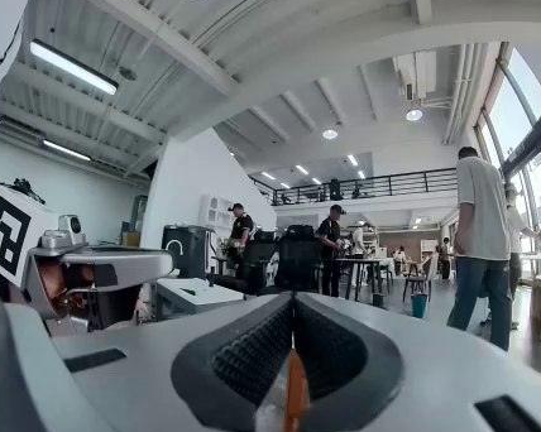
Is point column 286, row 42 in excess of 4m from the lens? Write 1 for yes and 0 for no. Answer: 0
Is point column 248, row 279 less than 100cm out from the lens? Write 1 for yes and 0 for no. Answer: 0
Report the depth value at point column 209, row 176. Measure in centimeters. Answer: 465.3cm.
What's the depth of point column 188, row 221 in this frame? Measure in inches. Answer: 162.2in.
